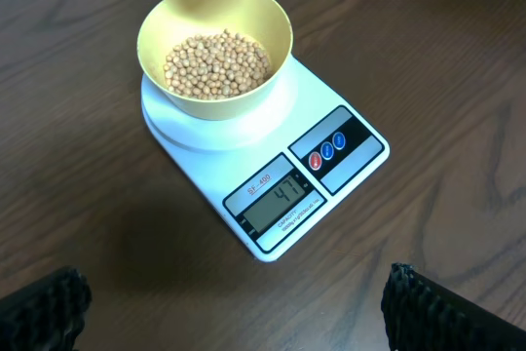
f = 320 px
1. How much farther forward along the gripper's pointing direction is the bowl located at x=180, y=19 than the fingertips in cm?
23.1
2. How much farther forward along the gripper's pointing direction is the white kitchen scale located at x=276, y=162 than the fingertips in cm?
17.3
3. Does the bowl located at x=180, y=19 lie left or right of the jaws?
left
4. Does the white kitchen scale located at x=276, y=162 sit on the left-hand side of the gripper in this picture? Yes or no?
no
5. How far vertically does the bowl located at x=180, y=19 sit from the gripper's forward line, in the gripper's own frame in cm?
7.4 up
